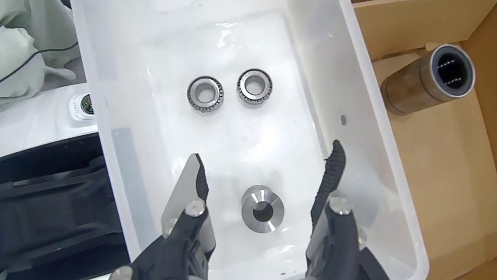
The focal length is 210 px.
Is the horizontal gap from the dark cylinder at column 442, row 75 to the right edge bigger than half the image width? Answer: No
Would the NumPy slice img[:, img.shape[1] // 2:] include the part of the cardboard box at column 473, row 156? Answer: Yes
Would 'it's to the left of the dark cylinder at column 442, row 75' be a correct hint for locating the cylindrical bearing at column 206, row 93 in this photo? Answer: Yes
